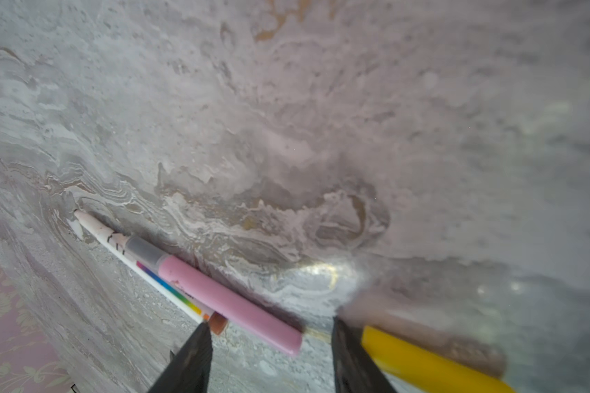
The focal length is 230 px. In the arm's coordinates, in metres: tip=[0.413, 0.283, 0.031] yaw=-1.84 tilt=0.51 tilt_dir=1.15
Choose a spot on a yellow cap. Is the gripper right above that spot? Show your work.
Yellow cap: at (439, 373)
Going straight down, the gripper lands at: (282, 309)
Error right in the picture: about 0.058 m
Error up in the picture: about 0.008 m (measured in the arm's xy plane; from this camera angle, the point appears below the landing spot)
Picture right, in the arm's axes = (cos(yaw), sin(yaw)) = (cos(-1.84), sin(-1.84)) = (-0.266, -0.964)
Picture up, in the arm's axes = (-sin(yaw), cos(yaw)) = (0.964, -0.266)
Move = error right * picture right + error up * picture up = 0.058 * (-0.266, -0.964) + 0.008 * (0.964, -0.266) = (-0.008, -0.058) m
Target = tip + move = (0.413, 0.283) + (-0.008, -0.058) = (0.405, 0.225) m
Distance to move = sqrt((-0.008)^2 + (-0.058)^2) = 0.059 m
Lined up (within 0.02 m)? 0.059 >= 0.02, so no
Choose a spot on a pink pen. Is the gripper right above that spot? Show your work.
Pink pen: at (230, 305)
Going straight down, the gripper lands at: (282, 309)
Error right in the picture: about -0.023 m
Error up in the picture: about -0.001 m
Picture right, in the arm's axes = (cos(yaw), sin(yaw)) = (cos(-1.84), sin(-1.84)) = (-0.266, -0.964)
Picture up, in the arm's axes = (-sin(yaw), cos(yaw)) = (0.964, -0.266)
Move = error right * picture right + error up * picture up = -0.023 * (-0.266, -0.964) + (-0.001) * (0.964, -0.266) = (0.005, 0.022) m
Target = tip + move = (0.413, 0.283) + (0.005, 0.022) = (0.418, 0.305) m
Distance to move = sqrt(0.005^2 + 0.022^2) = 0.023 m
Lined up (within 0.02 m)? 0.023 >= 0.02, so no
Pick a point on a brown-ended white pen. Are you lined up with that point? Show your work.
Brown-ended white pen: at (166, 280)
Going straight down, the gripper lands at: (282, 309)
Error right in the picture: about -0.060 m
Error up in the picture: about 0.001 m
Picture right, in the arm's axes = (cos(yaw), sin(yaw)) = (cos(-1.84), sin(-1.84)) = (-0.266, -0.964)
Picture up, in the arm's axes = (-sin(yaw), cos(yaw)) = (0.964, -0.266)
Move = error right * picture right + error up * picture up = -0.060 * (-0.266, -0.964) + 0.001 * (0.964, -0.266) = (0.017, 0.058) m
Target = tip + move = (0.413, 0.283) + (0.017, 0.058) = (0.430, 0.341) m
Distance to move = sqrt(0.017^2 + 0.058^2) = 0.060 m
Lined up (within 0.02 m)? 0.060 >= 0.02, so no
